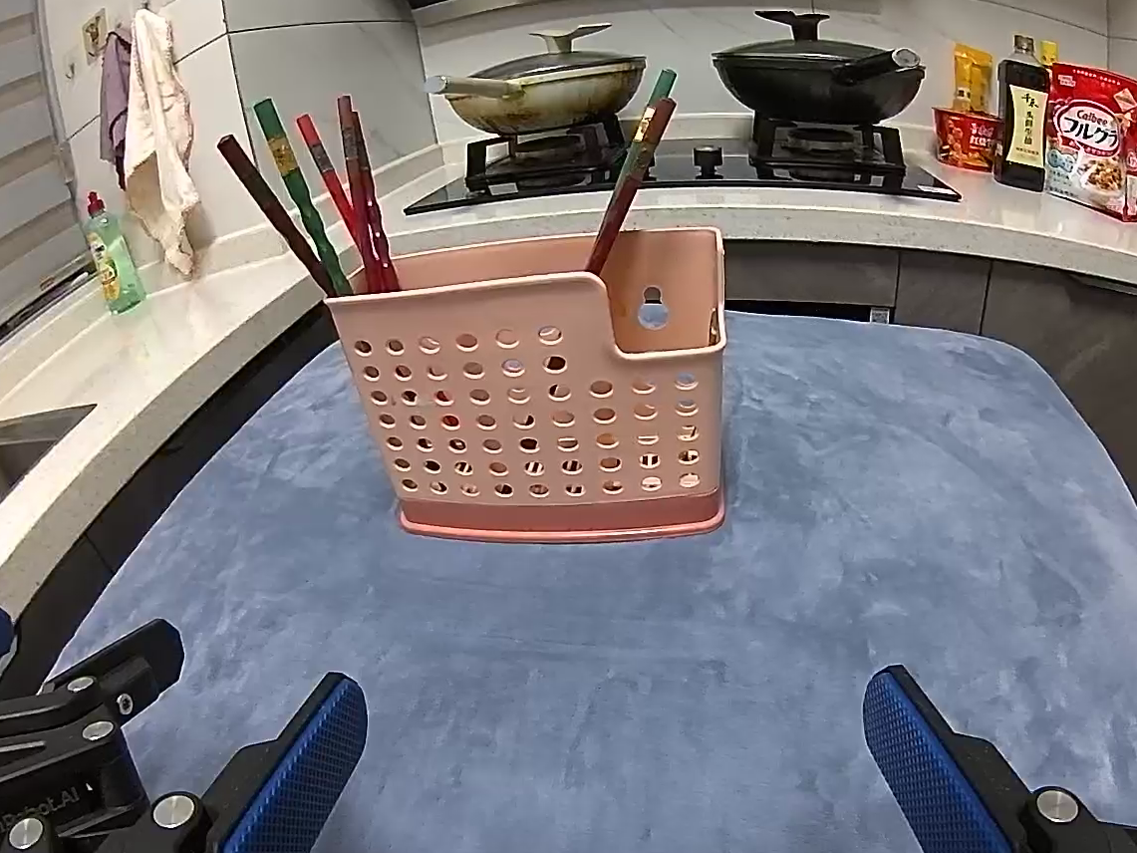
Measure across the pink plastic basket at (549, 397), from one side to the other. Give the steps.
Physical span ~ 15.9 cm
Edge pixels: (522, 240), (545, 540)
Apparent span = sqrt((545 - 522)**2 + (540 - 240)**2) = 301 px
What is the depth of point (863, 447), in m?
0.37
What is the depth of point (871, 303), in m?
0.67
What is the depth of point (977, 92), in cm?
83.0
